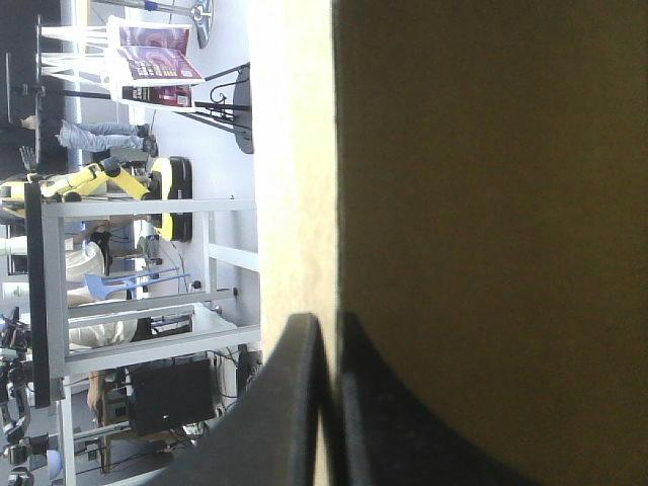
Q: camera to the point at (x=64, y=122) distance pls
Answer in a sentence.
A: The camera sees the point at (x=64, y=122) at a depth of 4.76 meters.
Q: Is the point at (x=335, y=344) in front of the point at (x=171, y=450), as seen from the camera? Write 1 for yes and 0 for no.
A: 1
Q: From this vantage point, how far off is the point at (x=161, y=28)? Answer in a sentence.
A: The range from the camera to the point at (x=161, y=28) is 2.96 meters.
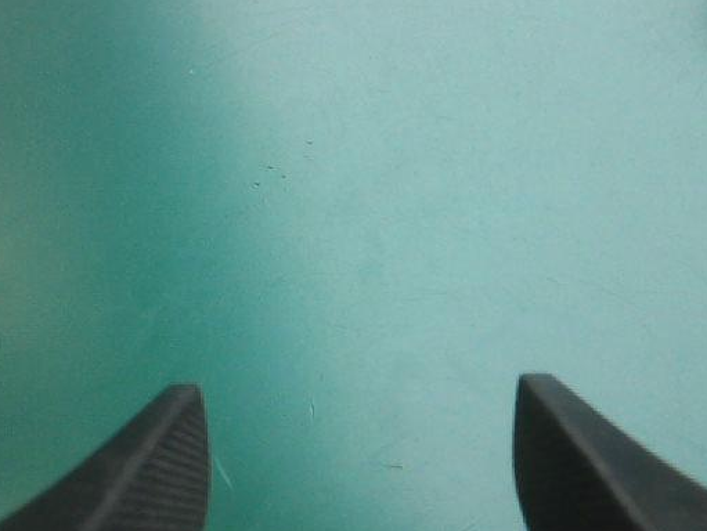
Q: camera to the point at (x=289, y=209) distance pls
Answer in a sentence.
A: The camera sees the point at (x=289, y=209) at a depth of 0.41 meters.
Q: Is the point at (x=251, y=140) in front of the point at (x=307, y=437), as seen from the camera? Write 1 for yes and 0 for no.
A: 0
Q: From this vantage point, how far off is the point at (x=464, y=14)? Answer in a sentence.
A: The range from the camera to the point at (x=464, y=14) is 0.46 meters.
